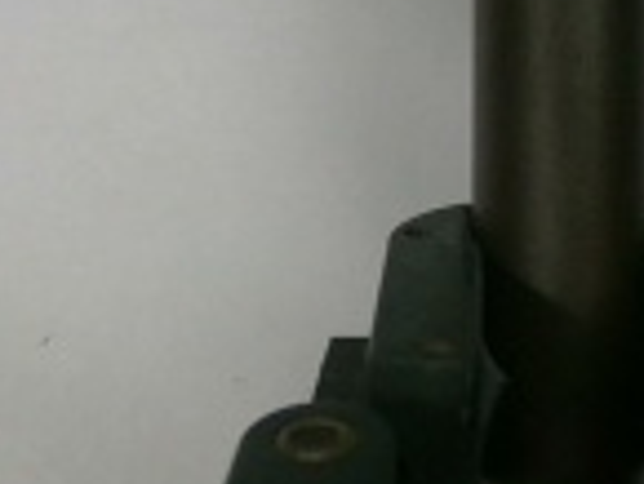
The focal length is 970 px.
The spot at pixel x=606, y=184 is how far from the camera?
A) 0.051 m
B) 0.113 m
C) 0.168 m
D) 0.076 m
D) 0.076 m
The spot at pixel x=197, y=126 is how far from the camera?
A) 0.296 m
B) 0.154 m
B) 0.154 m
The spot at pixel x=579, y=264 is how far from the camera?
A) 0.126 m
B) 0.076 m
B) 0.076 m
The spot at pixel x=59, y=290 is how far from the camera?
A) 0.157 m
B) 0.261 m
A) 0.157 m
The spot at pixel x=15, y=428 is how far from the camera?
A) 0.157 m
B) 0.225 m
A) 0.157 m
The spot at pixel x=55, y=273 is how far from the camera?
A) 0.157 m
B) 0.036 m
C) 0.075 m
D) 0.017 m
A) 0.157 m
